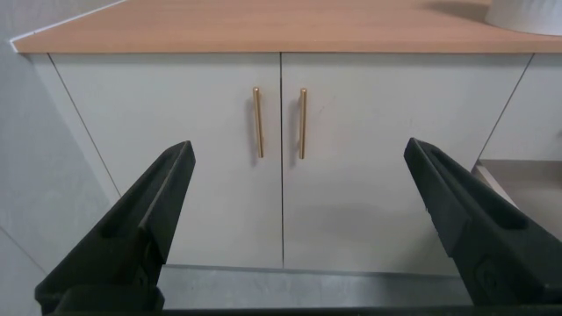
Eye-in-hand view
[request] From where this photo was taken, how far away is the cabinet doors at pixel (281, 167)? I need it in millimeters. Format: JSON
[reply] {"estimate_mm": 615}
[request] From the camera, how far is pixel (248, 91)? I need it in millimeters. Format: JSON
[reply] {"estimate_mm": 506}
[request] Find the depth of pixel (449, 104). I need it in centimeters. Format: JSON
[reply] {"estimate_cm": 50.2}
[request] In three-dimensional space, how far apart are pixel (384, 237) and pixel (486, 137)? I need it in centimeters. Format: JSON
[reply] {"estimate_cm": 34.6}
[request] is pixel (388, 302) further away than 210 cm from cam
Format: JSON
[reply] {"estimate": false}
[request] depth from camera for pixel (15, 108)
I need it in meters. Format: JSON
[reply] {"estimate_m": 0.478}
